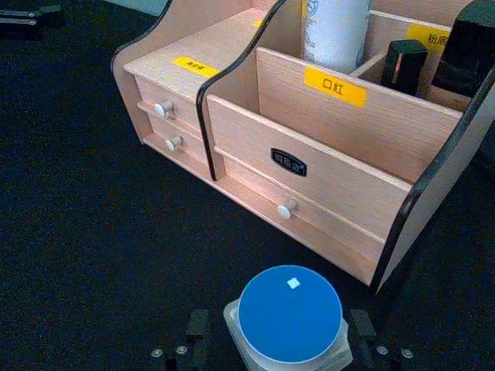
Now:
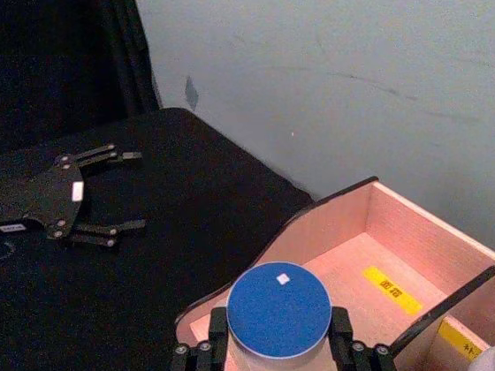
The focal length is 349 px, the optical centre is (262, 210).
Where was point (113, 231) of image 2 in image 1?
[32, 15]
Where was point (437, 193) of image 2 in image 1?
out of view
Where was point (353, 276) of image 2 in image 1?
[245, 26]
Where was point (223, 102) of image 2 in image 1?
out of view
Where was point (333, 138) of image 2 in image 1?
out of view
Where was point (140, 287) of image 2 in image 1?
[70, 107]
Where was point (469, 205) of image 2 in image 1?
out of view
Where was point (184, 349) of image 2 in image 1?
on the gripper
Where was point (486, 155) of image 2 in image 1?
out of view
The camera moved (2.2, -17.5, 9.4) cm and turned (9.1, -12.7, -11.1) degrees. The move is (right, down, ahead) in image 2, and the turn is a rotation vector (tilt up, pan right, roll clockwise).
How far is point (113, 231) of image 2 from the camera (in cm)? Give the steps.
In image 1: (32, 15)
Lens distortion: small
Without the rotation = (32, 15) rotated by (-9.1, 12.7, 11.1) degrees = (171, 70)
Disparity in y = 70 - 231 = -161 px
Pixels from centre = 70 - 210 = -140 px
Depth = (focal length * move down - pixels from centre * move ahead) / disparity = (349 * (-17.5) - (-140) * 9.4) / (-161) = (-6107.5 - (-1316)) / (-161) = -4791.5 / (-161) = 29.8 cm
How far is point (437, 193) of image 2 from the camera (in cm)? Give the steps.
In image 1: out of view, so can't triangulate
Depth by eye ~ 33.0 cm
